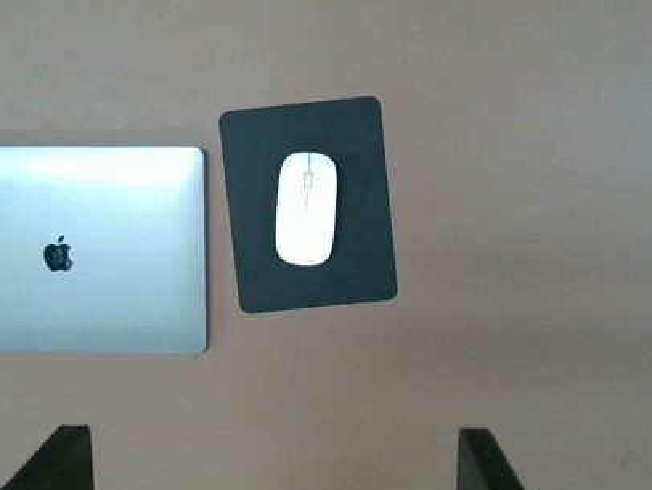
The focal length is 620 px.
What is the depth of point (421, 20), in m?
0.620
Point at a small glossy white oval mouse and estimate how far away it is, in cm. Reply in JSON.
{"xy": [305, 195], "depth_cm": 60.9}
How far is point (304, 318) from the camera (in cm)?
64.4
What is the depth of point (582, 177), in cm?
63.3
